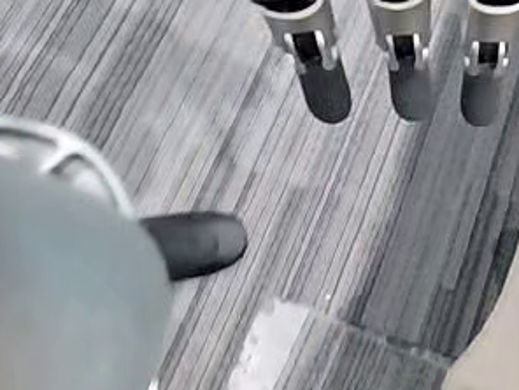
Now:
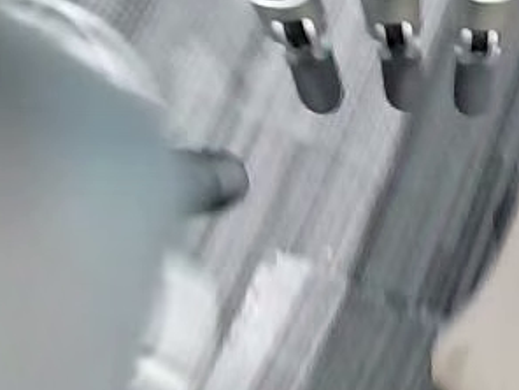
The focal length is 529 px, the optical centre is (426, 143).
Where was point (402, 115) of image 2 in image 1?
[395, 155]
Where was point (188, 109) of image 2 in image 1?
[185, 159]
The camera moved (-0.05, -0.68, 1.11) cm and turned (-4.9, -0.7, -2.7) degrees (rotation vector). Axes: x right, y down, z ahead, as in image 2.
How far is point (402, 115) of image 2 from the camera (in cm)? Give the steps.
Same point in image 1: (395, 155)
Lens distortion: small
Without the rotation = (395, 155) rotated by (4.9, 0.7, 2.7) degrees = (402, 108)
Shift in y = 108 - 115 = -7 px, too small to triangulate
Depth by eye ≈ 59.6 cm
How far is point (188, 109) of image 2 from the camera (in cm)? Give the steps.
Same point in image 1: (185, 159)
Lens distortion: small
Without the rotation = (185, 159) rotated by (4.9, 0.7, 2.7) degrees = (193, 103)
Shift in y = 103 - 109 = -6 px, too small to triangulate
Depth by eye ≈ 52.0 cm
